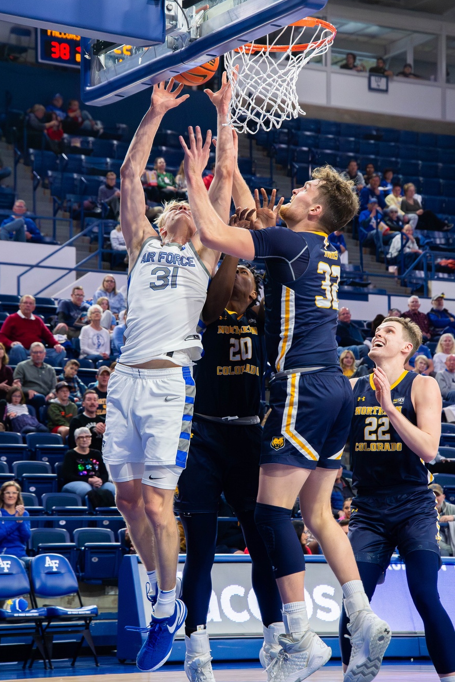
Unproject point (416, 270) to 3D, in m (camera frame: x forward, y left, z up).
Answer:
(23.32, -4.86, 1.82)

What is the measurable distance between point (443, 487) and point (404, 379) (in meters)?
7.81

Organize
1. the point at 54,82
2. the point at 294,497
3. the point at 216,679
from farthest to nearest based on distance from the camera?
the point at 54,82, the point at 216,679, the point at 294,497

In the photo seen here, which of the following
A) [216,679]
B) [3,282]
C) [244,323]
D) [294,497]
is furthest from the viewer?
[3,282]

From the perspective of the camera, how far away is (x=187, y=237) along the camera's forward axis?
5.75 meters

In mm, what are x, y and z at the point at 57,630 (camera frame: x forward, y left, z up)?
(10003, 1879, -3198)

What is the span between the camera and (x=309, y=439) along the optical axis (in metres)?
5.05

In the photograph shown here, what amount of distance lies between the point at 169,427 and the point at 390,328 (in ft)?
5.34

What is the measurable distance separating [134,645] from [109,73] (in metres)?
6.22

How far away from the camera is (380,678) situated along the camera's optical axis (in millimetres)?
8230

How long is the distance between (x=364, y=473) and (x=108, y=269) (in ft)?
47.2

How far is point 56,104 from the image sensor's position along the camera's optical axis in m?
22.9

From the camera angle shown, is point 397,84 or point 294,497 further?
point 397,84

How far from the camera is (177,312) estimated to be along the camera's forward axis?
18.1 feet

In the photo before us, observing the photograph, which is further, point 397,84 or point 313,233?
point 397,84

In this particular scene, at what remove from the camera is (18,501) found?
10.5m

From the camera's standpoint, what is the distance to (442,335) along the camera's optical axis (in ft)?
55.5

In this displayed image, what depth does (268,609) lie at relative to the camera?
5696mm

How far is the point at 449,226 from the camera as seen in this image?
2468 cm

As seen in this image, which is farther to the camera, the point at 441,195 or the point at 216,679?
the point at 441,195

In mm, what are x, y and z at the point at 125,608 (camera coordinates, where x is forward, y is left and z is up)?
(9326, 1053, -2763)

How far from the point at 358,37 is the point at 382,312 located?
1241 cm

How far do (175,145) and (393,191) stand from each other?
592 centimetres
